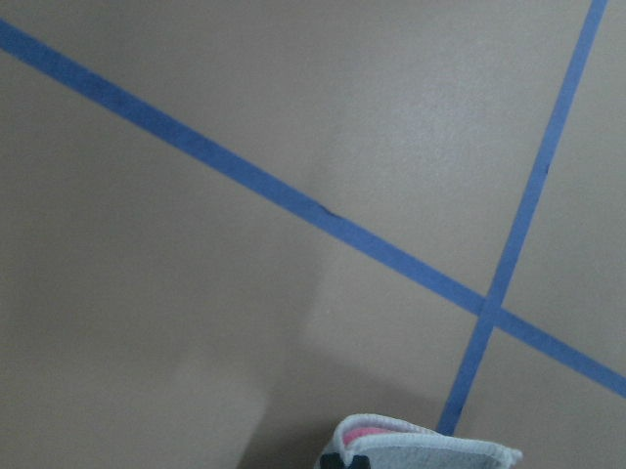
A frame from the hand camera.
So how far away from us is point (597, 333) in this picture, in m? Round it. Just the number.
0.25
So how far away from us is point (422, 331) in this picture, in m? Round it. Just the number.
0.21
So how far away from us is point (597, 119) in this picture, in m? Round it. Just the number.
0.26
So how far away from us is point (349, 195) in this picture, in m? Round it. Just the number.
0.21
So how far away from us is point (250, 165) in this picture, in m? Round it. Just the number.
0.20
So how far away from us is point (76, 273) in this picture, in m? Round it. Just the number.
0.17
